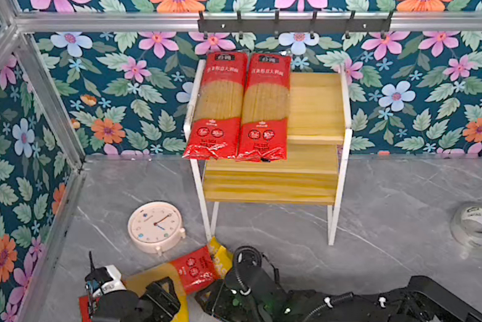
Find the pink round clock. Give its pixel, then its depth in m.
(157, 227), 1.061 m
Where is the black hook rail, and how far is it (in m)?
(240, 26), 0.937 m
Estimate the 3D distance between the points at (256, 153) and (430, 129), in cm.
64.6
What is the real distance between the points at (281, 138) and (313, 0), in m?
0.349
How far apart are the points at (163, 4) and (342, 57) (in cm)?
40.9
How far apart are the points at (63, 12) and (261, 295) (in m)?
0.722
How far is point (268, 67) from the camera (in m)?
0.890
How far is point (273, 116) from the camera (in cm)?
80.2
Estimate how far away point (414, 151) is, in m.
1.261
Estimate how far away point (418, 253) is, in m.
1.041
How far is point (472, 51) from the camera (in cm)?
102.4
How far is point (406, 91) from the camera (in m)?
1.114
